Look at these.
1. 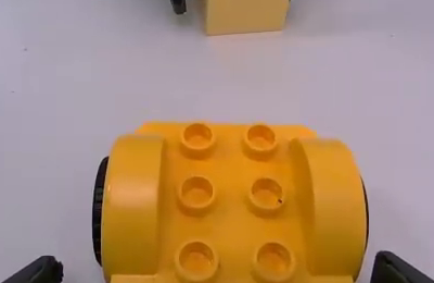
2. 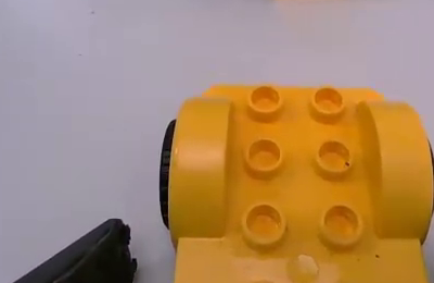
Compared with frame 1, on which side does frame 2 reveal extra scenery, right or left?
left
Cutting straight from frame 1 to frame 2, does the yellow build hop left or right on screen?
right
